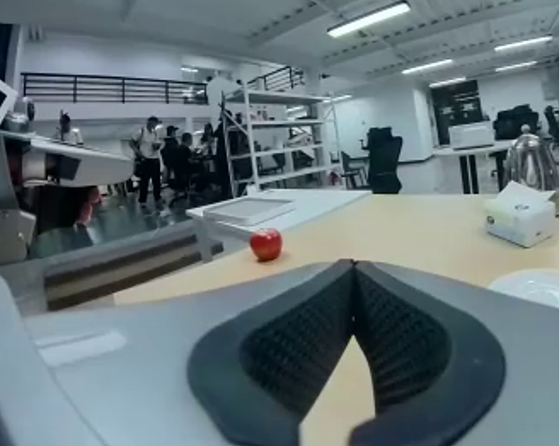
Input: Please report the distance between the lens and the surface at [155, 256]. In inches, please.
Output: 113 inches
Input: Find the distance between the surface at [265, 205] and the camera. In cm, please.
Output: 117 centimetres
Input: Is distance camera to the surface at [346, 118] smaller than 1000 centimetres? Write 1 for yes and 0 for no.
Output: 1
